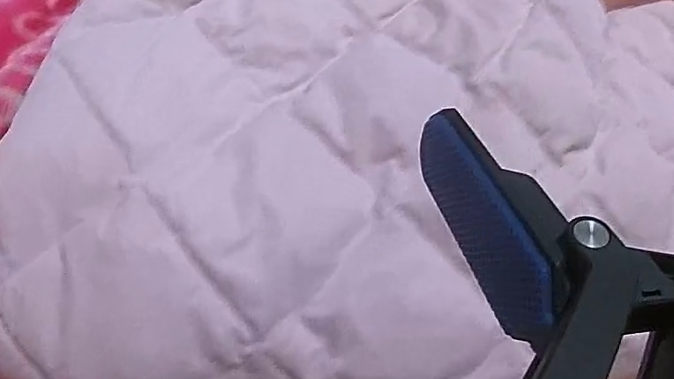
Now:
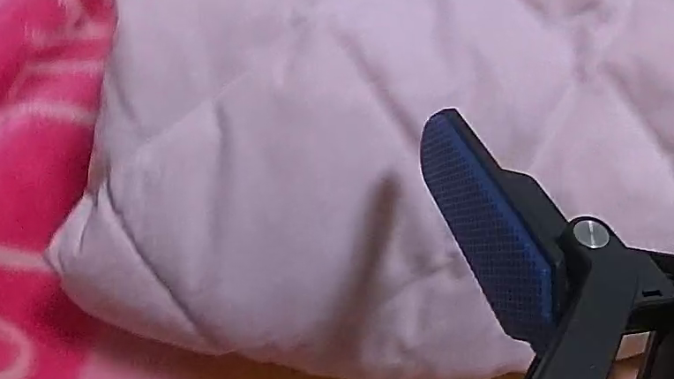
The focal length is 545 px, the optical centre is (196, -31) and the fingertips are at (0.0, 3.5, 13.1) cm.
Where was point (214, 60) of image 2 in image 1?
[58, 215]
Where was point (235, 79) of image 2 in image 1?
[72, 229]
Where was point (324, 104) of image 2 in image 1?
[135, 245]
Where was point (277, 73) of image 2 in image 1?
[101, 227]
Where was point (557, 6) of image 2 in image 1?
[364, 155]
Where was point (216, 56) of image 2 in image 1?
[59, 212]
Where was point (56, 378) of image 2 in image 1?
out of view
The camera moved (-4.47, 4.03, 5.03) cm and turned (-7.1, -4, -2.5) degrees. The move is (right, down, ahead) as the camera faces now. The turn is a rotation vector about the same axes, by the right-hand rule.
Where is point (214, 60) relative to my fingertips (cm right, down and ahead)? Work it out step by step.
Same point in image 1: (58, 215)
Lens distortion: too large to triangulate
Estimated depth ≈ 14.5 cm
Right of the camera = (x - centre x) · depth / focal length = (214 - 196) · 14.5 / 545 = 0.5 cm
Down from the camera = (y - centre y) · depth / focal length = (60 - (-31)) · 14.5 / 545 = 2.4 cm
From the fingertips = (right, down, depth) - fingertips = (0.5, 2.4, 14.5) - (0.0, 3.5, 13.1) = (0.5, -1.1, 1.4) cm
Between the fingers? no
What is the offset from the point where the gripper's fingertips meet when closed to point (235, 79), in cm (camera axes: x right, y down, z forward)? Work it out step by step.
Same point in image 1: (72, 229)
Lens distortion: too large to triangulate
Estimated depth ≈ 14.1 cm
Right of the camera = (x - centre x) · depth / focal length = (235 - 196) · 14.1 / 545 = 1.0 cm
Down from the camera = (y - centre y) · depth / focal length = (79 - (-31)) · 14.1 / 545 = 2.8 cm
From the fingertips = (right, down, depth) - fingertips = (1.0, 2.8, 14.1) - (0.0, 3.5, 13.1) = (1.0, -0.7, 1.0) cm
Between the fingers? maybe
